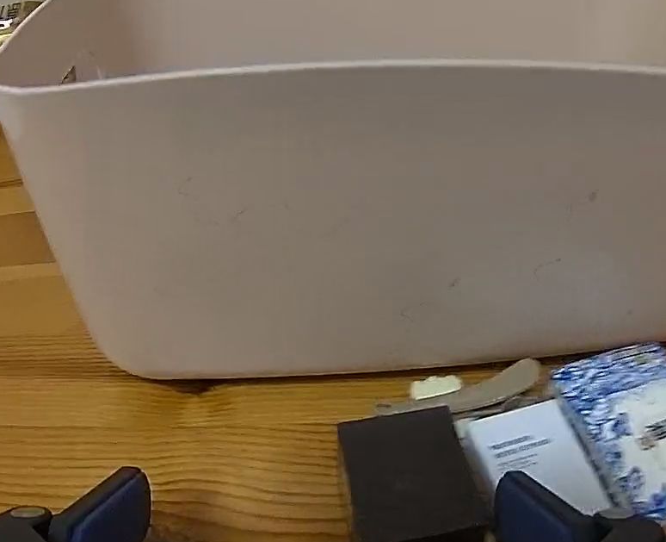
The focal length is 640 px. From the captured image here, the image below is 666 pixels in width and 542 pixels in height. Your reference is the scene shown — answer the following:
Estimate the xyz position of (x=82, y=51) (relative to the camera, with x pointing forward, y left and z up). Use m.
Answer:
(0.251, 0.107, 0.096)

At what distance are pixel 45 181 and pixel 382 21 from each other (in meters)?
0.221

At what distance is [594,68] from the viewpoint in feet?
0.453

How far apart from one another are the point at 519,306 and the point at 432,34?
0.635 feet

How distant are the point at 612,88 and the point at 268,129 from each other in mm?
83

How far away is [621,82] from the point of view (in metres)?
0.140

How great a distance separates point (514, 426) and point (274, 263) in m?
0.087

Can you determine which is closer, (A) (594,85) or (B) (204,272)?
(A) (594,85)

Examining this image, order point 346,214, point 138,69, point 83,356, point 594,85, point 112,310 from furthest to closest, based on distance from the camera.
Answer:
1. point 138,69
2. point 83,356
3. point 112,310
4. point 346,214
5. point 594,85

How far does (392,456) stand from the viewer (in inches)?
6.35

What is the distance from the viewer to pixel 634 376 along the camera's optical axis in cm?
19.1

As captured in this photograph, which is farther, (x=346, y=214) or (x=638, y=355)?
(x=638, y=355)

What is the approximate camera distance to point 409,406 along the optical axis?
20.1 cm

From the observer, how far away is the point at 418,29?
1.073 ft

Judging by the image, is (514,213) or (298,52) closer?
(514,213)

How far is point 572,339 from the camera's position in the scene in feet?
0.682

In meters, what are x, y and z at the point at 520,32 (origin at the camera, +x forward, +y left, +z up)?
(0.329, -0.103, 0.133)

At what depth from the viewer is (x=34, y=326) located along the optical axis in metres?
0.251

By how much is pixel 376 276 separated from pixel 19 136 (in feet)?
0.348

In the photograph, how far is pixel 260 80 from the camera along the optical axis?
0.138 metres

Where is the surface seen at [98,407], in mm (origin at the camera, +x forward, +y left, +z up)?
(217, 84, -48)

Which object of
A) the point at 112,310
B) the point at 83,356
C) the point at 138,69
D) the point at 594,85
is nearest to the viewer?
the point at 594,85
